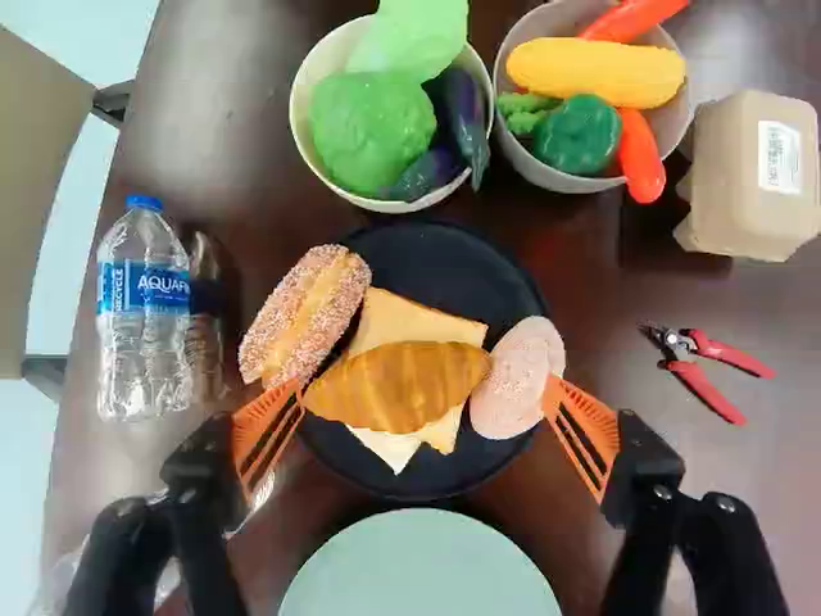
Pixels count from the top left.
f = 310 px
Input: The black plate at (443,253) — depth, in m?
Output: 0.294m.
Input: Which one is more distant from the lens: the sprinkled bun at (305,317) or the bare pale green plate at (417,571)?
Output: The bare pale green plate.
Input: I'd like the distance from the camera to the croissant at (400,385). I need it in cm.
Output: 21.0cm.
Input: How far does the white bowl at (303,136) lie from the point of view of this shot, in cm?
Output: 24.7cm.
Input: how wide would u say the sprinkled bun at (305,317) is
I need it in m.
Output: 0.060m.
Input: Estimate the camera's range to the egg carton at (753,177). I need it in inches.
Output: 9.3in.
